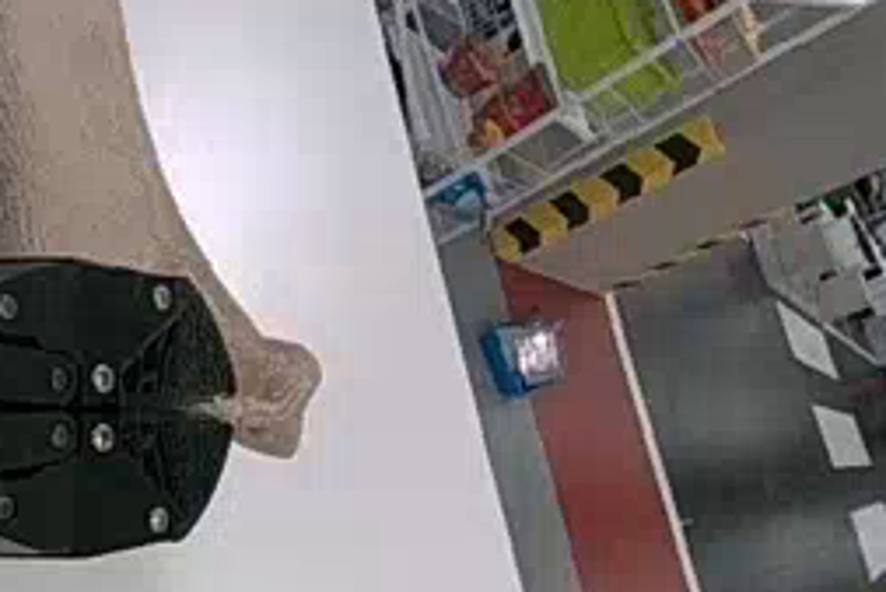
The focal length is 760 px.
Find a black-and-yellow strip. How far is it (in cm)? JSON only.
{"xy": [688, 148], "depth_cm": 221.7}
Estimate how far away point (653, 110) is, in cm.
192.6
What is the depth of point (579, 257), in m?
2.788
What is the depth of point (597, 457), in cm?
276.4
